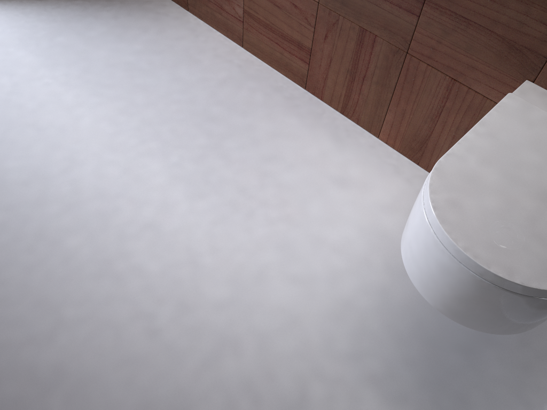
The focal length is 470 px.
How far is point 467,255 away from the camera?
0.74 m

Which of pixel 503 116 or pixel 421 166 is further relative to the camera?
pixel 421 166

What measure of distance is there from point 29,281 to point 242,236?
52cm

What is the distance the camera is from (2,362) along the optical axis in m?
1.01

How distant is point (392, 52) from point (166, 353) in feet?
3.17

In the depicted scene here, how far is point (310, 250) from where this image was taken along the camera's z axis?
4.06 feet

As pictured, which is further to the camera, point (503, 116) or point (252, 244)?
point (252, 244)

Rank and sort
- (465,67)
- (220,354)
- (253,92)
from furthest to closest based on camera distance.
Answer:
(253,92) → (465,67) → (220,354)

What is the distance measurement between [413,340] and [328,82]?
847mm

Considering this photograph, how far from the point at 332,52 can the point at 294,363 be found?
3.03ft

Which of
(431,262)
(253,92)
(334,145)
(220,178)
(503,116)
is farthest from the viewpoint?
(253,92)

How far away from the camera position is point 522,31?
1026 mm

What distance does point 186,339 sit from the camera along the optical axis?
1068mm

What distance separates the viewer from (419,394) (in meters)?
1.03

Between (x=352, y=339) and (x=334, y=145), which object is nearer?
(x=352, y=339)

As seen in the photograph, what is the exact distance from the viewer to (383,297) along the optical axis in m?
1.17

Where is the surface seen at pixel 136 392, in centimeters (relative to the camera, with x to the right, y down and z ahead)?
(-29, 39, 99)

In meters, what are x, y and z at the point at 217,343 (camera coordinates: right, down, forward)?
(-0.13, 0.31, 1.07)

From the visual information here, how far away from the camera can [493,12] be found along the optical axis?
105 centimetres

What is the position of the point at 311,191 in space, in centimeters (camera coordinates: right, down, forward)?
(11, -4, 136)

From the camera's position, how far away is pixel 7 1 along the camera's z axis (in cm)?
184

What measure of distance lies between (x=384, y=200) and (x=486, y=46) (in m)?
0.48

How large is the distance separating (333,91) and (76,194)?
845 mm
